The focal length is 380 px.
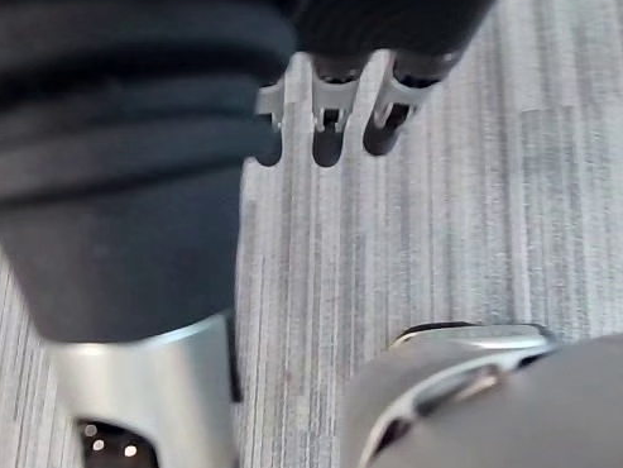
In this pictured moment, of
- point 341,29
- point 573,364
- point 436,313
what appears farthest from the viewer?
point 436,313

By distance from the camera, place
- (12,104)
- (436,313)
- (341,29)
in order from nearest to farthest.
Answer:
(12,104)
(341,29)
(436,313)

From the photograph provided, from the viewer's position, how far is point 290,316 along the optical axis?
0.626m

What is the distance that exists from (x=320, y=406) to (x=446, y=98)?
519 millimetres

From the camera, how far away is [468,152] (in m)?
0.601

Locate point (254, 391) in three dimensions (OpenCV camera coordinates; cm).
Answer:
(-9.4, 26.2, 61.5)

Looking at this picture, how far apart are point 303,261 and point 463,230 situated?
0.244m

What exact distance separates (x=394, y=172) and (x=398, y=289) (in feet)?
0.607

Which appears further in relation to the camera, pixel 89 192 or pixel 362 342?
pixel 362 342

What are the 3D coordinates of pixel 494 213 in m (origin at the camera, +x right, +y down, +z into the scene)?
(0.258, -0.029, 0.573)

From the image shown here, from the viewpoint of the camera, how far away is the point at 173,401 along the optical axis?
5.2 cm

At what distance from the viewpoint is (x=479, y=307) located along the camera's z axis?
0.552 metres

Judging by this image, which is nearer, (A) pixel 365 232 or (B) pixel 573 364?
(B) pixel 573 364

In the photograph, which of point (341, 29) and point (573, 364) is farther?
point (573, 364)

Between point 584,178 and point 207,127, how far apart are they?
63.2 centimetres

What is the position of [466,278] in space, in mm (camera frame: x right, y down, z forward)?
(218, 64, 564)

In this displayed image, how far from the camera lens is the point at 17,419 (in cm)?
74.3

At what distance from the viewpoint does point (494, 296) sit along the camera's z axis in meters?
0.550

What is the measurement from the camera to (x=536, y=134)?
22.84 inches

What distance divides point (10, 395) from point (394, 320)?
2.770 ft

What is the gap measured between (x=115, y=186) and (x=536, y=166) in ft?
2.074

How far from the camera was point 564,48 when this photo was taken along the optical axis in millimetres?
595

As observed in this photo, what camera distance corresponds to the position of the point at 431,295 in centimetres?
57.2
